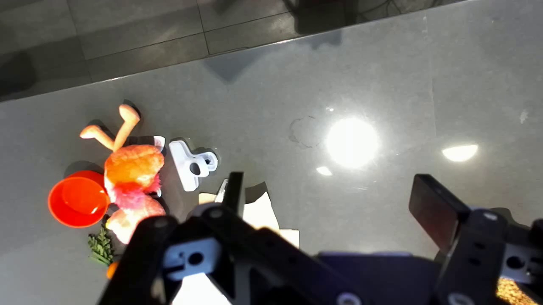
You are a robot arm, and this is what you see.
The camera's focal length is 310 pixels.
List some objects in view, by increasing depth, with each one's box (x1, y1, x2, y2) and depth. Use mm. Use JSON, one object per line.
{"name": "orange plush toy", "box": [80, 105, 165, 244], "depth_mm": 473}
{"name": "white plastic clip", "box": [169, 140, 218, 191], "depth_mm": 490}
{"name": "red cup", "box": [48, 171, 110, 228], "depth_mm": 549}
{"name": "green leafy herb", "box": [88, 226, 114, 266], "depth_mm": 579}

